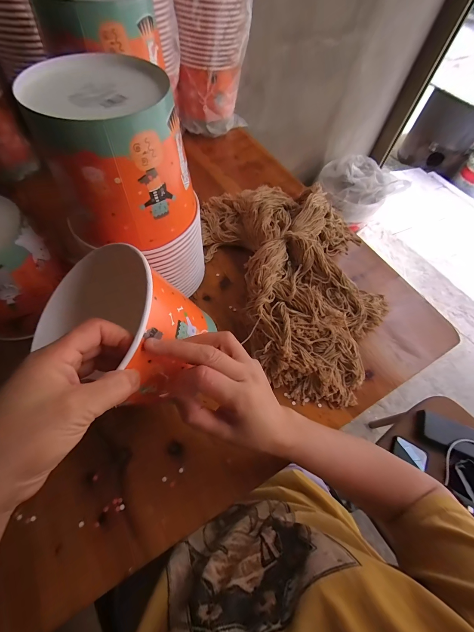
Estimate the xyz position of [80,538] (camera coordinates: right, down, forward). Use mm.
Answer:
(-170, 242, 286)

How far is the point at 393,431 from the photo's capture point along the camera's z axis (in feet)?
2.111

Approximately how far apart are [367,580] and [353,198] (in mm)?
1167

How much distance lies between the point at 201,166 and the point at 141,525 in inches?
26.84

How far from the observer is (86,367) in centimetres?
21.8

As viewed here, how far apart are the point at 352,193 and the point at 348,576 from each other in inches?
45.96

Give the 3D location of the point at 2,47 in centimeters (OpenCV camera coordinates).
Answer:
(-39.5, -45.3, 44.3)

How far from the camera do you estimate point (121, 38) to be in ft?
0.961

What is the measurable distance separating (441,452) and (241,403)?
0.669 m

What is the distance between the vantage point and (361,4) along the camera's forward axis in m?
0.797

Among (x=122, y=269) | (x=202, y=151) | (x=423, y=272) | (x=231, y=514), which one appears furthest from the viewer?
(x=423, y=272)

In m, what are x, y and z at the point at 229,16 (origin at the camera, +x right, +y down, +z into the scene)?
(-0.016, -0.597, 0.524)

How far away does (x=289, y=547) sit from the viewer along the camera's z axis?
0.835 ft

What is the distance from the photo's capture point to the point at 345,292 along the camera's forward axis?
1.339 ft

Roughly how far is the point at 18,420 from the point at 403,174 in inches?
114.49

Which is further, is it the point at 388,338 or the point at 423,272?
the point at 423,272

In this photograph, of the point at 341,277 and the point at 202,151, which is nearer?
the point at 341,277

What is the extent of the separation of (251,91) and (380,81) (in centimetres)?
60.8

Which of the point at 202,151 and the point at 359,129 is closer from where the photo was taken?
the point at 202,151

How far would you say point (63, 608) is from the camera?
0.260 metres

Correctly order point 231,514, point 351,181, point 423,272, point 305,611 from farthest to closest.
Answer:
point 423,272, point 351,181, point 231,514, point 305,611

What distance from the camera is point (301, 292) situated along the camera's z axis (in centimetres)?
38.7

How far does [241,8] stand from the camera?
1.713ft
